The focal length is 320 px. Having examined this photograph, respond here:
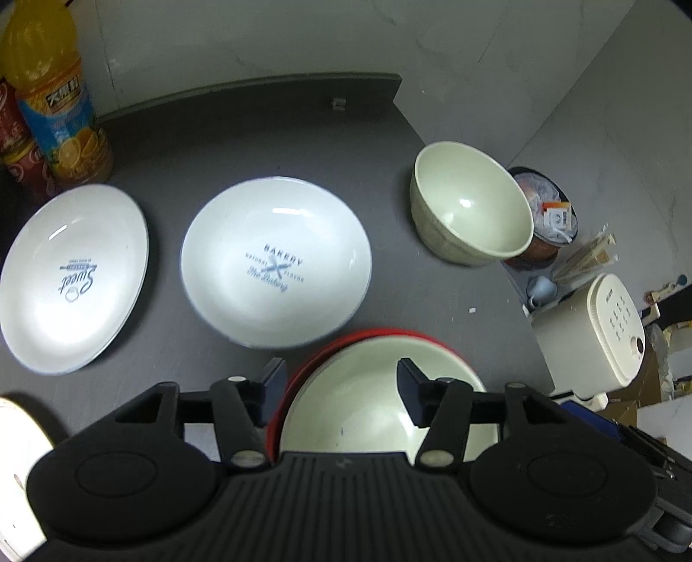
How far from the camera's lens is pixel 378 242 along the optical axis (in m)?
0.345

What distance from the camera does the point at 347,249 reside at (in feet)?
1.010

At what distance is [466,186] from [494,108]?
39.6 centimetres

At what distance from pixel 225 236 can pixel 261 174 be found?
0.101m

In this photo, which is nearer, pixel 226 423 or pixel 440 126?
pixel 226 423

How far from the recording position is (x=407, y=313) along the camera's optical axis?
0.320 metres

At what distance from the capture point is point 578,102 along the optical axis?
56.2 cm

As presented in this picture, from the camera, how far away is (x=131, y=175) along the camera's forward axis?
0.311m

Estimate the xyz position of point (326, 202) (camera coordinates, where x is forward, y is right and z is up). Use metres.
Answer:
(0.315, -0.017, 0.085)

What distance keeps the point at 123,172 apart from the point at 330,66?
1.017 ft

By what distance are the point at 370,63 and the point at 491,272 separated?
1.128 ft

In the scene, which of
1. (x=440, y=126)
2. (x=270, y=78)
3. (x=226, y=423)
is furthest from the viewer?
(x=440, y=126)

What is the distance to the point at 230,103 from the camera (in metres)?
0.358

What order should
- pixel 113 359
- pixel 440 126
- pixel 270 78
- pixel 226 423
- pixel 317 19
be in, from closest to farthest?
1. pixel 226 423
2. pixel 113 359
3. pixel 317 19
4. pixel 270 78
5. pixel 440 126

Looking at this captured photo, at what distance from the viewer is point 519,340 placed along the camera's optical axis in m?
0.339

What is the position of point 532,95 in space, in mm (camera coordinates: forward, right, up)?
(565, 447, 454)

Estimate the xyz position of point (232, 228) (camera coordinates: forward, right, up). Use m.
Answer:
(0.297, -0.107, 0.058)

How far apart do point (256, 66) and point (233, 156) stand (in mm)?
130

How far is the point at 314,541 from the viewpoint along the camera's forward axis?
38 millimetres

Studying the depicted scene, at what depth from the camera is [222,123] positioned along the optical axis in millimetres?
369

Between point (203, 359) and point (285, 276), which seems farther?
point (285, 276)

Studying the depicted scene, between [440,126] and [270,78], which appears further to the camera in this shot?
[440,126]

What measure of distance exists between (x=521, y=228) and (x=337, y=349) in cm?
25.9
